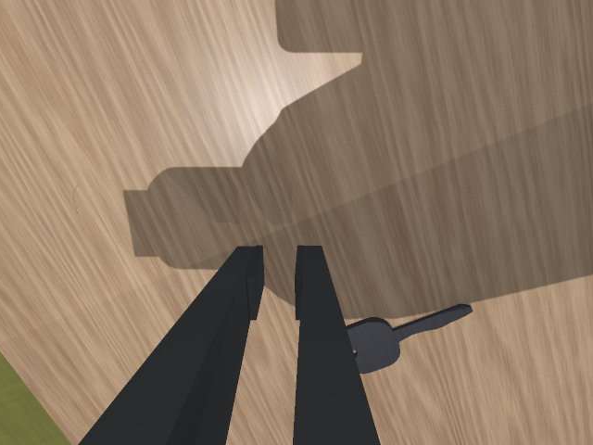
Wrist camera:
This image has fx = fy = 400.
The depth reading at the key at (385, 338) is 15.0 centimetres.
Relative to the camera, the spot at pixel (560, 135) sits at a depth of 12.2 centimetres.
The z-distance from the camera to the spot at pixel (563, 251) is 13.6 centimetres.
